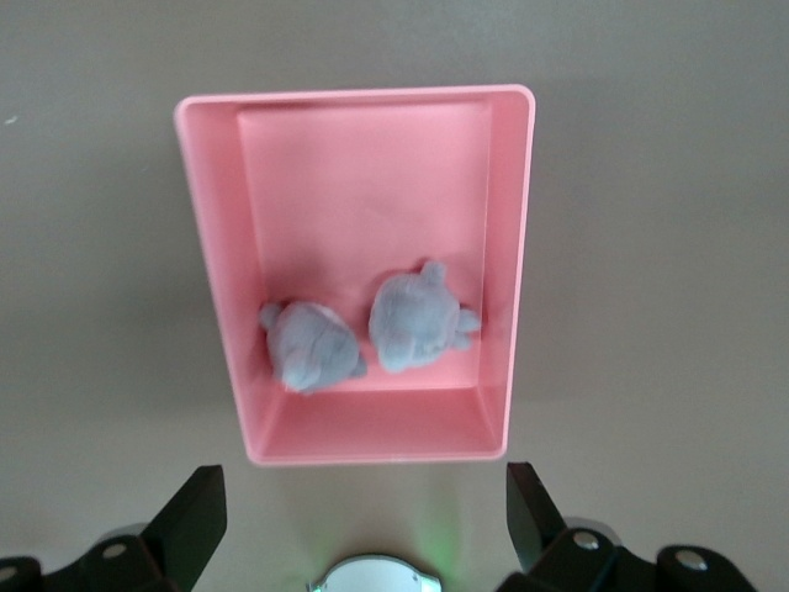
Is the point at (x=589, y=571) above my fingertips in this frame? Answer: no
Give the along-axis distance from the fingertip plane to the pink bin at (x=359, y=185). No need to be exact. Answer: ~11 inches
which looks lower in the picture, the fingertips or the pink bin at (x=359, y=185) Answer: the fingertips
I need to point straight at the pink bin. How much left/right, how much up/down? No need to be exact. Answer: 1 inch to the left; 5 inches up
